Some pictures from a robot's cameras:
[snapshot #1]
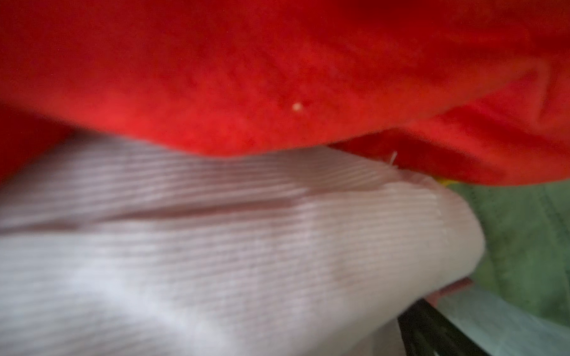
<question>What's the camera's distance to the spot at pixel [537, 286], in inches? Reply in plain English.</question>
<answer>Estimated at 3.6 inches.</answer>
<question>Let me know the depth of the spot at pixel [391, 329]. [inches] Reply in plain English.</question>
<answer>Roughly 3.2 inches from the viewpoint.</answer>
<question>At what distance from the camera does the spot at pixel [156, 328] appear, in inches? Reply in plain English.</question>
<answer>The spot at pixel [156, 328] sits about 2.0 inches away.</answer>
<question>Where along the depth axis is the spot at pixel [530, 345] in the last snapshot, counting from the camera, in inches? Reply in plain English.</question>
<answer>The camera is 4.1 inches from the spot at pixel [530, 345] in the last snapshot.</answer>
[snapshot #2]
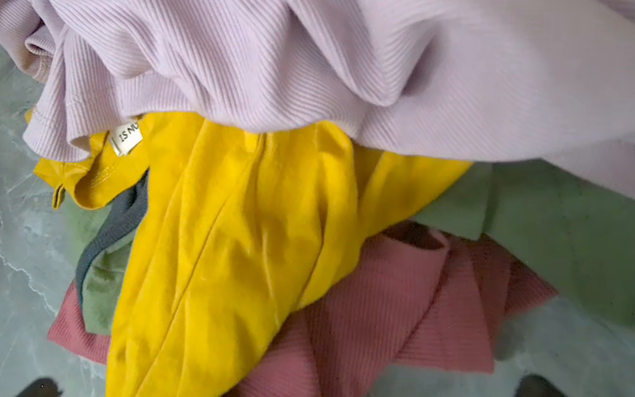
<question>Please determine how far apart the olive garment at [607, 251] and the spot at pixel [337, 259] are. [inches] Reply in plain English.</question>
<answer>Roughly 3.5 inches.</answer>
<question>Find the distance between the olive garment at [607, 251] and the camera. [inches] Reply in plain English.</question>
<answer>It's 6.4 inches away.</answer>
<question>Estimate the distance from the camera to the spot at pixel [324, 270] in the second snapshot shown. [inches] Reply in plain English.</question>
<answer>6.0 inches, roughly.</answer>
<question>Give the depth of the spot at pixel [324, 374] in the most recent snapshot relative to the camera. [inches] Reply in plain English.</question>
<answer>The camera is 6.7 inches from the spot at pixel [324, 374] in the most recent snapshot.</answer>
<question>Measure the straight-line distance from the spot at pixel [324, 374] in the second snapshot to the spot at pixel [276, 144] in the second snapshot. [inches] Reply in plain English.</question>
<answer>The distance is about 3.1 inches.</answer>
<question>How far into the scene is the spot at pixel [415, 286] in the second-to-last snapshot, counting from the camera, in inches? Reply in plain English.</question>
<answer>2.5 inches or so.</answer>
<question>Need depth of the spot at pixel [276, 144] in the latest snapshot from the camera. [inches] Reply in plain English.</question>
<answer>It's 6.3 inches away.</answer>
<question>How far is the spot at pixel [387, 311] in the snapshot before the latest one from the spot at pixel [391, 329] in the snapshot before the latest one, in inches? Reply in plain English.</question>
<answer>I'd say 1.1 inches.</answer>
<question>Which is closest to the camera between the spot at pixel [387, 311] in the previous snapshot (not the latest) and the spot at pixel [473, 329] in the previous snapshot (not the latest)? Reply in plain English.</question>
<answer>The spot at pixel [387, 311] in the previous snapshot (not the latest) is closer to the camera.</answer>
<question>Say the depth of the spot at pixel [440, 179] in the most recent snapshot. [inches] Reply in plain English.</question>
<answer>6.5 inches from the camera.</answer>
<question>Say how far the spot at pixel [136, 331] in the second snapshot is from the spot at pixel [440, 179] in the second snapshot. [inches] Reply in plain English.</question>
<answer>Just about 4.5 inches.</answer>
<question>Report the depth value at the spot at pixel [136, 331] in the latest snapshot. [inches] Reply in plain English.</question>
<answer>Close to 6.2 inches.</answer>
